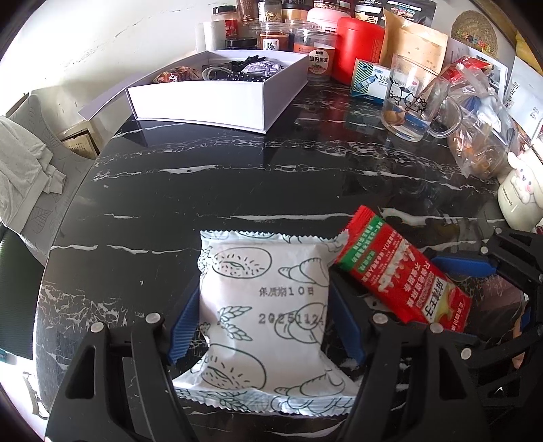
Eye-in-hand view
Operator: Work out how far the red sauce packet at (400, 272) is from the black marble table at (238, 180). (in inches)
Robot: 5.9 inches
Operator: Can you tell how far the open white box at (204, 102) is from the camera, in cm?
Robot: 21.2 centimetres
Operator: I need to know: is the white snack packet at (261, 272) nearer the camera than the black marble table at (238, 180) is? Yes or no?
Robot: yes
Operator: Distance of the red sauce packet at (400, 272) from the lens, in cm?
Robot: 11.6 centimetres
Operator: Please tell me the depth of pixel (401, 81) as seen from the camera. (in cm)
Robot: 18.1 centimetres
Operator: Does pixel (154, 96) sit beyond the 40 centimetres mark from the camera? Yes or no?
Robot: no
